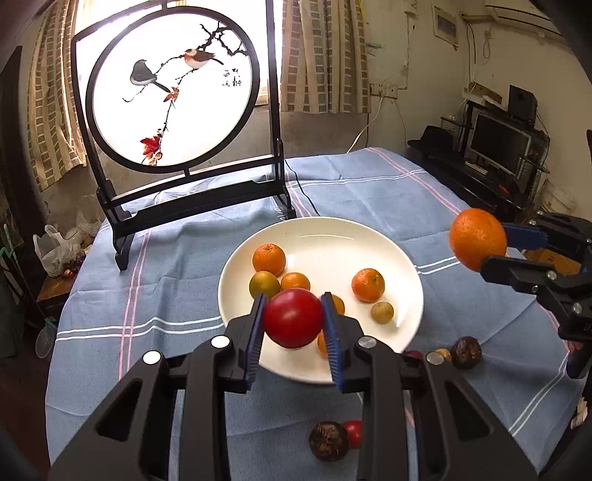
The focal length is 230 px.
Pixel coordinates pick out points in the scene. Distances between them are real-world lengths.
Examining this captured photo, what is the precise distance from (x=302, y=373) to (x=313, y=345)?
1.74 inches

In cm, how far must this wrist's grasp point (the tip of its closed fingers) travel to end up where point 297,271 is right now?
18.9

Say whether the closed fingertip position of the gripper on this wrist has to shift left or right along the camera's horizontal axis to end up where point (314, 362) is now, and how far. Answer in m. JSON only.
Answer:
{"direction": "right", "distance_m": 0.023}

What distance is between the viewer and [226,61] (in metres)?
0.270

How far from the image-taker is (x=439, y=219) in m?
0.411

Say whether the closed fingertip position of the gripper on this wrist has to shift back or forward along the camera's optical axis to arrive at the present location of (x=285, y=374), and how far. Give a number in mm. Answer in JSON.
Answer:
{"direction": "forward", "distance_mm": 53}

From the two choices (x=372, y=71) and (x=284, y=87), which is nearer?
(x=284, y=87)

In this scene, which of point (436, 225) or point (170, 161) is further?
point (436, 225)

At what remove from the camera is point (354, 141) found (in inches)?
44.25

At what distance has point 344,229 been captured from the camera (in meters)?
0.356

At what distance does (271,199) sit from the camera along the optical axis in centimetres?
47.7

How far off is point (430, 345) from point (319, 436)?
0.167 m

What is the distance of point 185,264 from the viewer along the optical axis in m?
0.338

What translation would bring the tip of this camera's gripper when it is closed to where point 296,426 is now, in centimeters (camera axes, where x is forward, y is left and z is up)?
(3.7, -0.4, -14.3)

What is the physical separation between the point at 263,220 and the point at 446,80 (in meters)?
1.570

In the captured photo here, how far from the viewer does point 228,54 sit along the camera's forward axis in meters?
0.263

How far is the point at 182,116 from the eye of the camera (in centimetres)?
29.7

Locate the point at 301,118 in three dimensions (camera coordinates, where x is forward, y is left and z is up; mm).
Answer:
(1003, -45, 614)

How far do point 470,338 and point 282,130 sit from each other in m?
1.096

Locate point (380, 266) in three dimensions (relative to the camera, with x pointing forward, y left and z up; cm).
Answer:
(31.4, -12.9, -3.3)

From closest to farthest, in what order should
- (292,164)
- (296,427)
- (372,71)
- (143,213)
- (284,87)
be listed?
(296,427) → (143,213) → (292,164) → (284,87) → (372,71)

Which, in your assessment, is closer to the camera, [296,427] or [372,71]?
[296,427]

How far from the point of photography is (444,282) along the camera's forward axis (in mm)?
293

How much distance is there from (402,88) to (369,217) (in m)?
1.116

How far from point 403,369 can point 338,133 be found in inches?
47.83

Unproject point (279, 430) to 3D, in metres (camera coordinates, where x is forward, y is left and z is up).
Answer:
(0.164, 0.013, -0.180)

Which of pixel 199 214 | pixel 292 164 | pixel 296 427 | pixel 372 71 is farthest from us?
pixel 372 71
